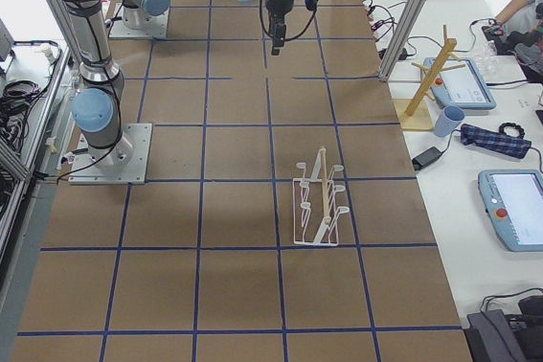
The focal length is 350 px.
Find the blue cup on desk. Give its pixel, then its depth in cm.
(451, 116), 130.6 cm
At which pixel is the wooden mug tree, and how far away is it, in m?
(414, 113), 1.397 m
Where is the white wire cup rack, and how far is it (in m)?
(316, 213), 1.109 m
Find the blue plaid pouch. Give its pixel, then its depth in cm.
(509, 140), 129.6 cm
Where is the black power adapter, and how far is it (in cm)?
(432, 153), 129.4 cm
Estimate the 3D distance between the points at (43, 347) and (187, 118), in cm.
85.3
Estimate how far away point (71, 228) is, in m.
1.096
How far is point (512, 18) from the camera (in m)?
1.866
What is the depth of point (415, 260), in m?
1.037
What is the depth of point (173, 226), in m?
1.097
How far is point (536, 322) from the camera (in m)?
0.926
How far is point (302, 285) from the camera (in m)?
1.003
